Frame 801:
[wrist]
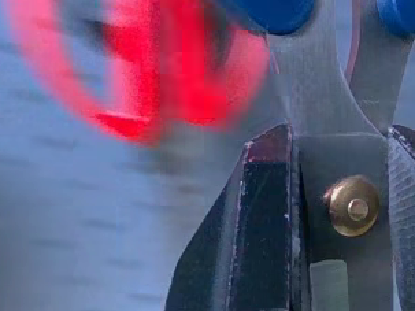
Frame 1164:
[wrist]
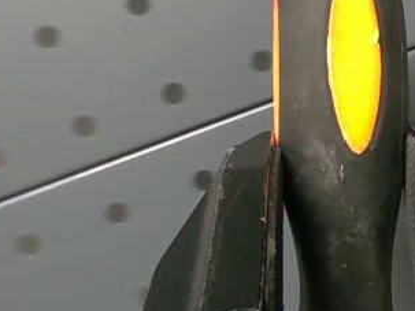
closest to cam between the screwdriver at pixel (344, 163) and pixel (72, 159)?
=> The screwdriver at pixel (344, 163).
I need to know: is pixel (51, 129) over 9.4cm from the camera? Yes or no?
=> Yes.
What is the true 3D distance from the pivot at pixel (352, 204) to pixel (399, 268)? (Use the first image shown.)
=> Around 1.3cm.
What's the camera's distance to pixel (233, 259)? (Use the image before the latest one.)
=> Around 6.8cm.
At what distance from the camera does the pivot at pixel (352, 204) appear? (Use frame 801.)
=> Around 9.0cm.
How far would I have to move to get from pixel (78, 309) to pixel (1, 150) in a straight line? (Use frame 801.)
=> Around 10.5cm.
